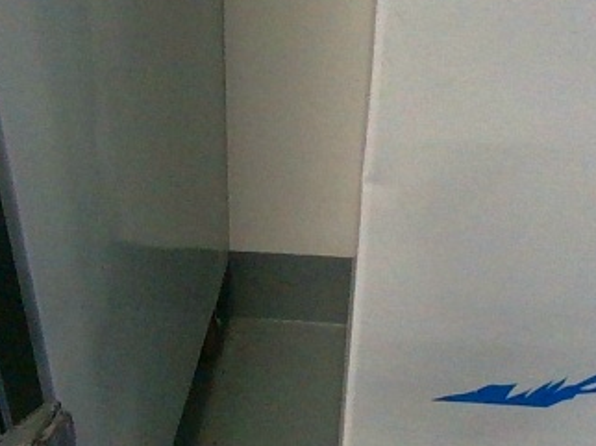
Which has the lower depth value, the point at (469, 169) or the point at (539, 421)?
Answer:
point at (469, 169)
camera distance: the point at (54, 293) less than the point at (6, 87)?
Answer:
no
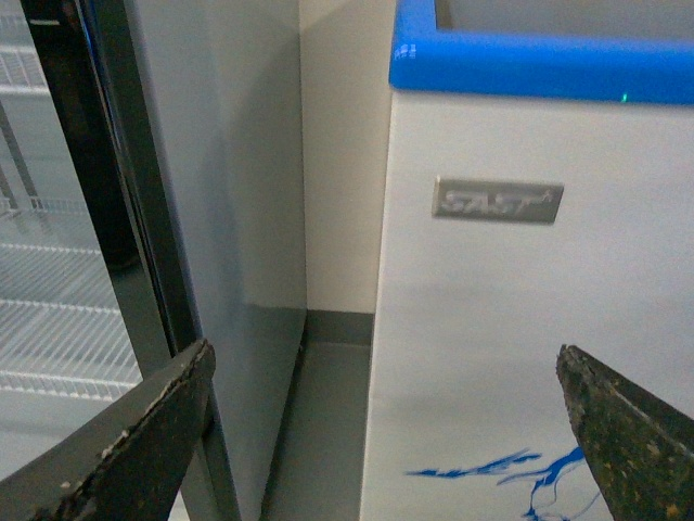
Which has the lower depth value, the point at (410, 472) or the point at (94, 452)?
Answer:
point at (94, 452)
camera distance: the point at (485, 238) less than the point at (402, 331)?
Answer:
yes
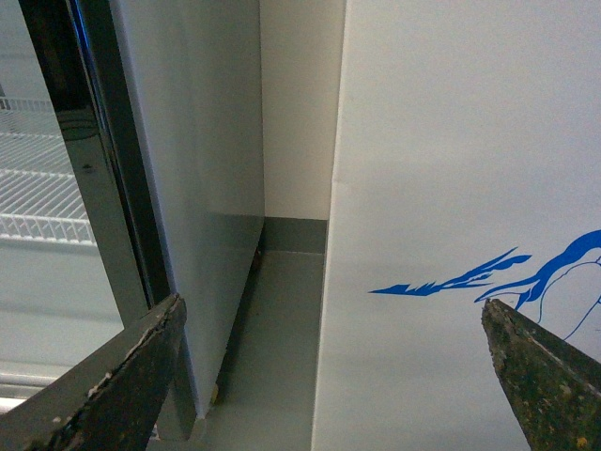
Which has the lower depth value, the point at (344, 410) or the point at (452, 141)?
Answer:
point at (452, 141)
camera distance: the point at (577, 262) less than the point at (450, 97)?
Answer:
no
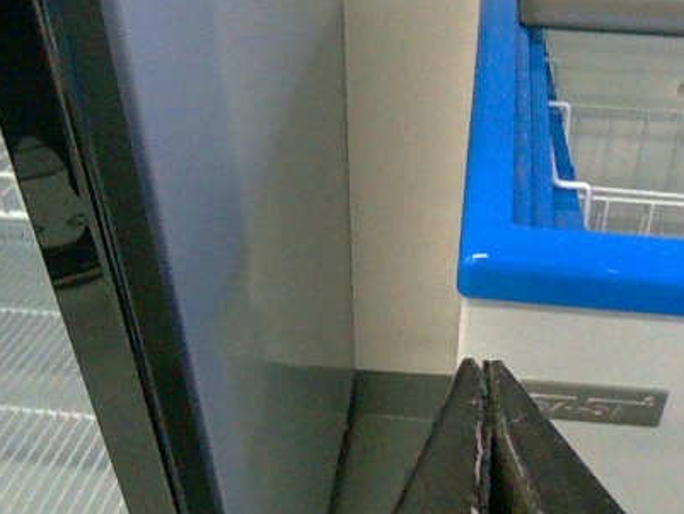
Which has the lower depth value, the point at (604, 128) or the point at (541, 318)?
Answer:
point at (541, 318)
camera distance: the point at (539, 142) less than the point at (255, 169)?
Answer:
yes
